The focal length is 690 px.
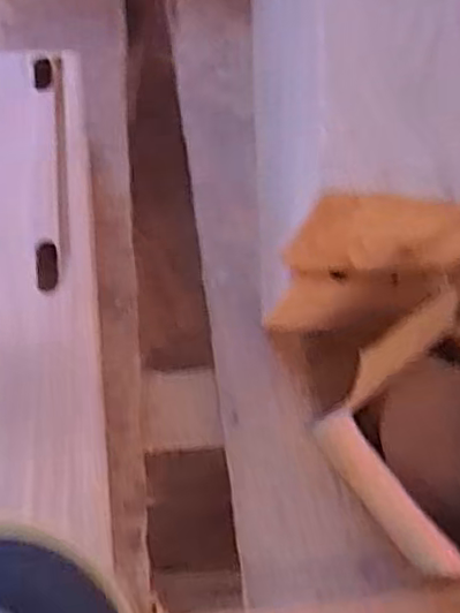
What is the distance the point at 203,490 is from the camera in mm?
1005

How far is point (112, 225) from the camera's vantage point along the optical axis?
62.2 cm

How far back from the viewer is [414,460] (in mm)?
517

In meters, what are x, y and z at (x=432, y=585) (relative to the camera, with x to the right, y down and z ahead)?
(0.151, 0.208, 0.574)

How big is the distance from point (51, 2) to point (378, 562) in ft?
2.009

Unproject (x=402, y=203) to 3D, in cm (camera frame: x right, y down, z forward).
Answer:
(10.0, -6.2, 40.8)

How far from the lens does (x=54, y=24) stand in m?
0.677

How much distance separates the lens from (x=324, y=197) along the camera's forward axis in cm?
41.4

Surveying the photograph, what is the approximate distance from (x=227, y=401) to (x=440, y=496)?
0.179 meters

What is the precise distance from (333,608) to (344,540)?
0.052 m

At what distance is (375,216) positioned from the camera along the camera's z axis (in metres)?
0.423

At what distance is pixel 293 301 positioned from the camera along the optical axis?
53.3 centimetres

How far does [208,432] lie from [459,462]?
22.3cm

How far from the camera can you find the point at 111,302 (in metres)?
0.599

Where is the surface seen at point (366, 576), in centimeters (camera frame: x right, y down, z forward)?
(10.1, 20.4, 57.4)

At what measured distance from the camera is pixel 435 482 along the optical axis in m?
0.509

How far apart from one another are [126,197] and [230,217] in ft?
0.332
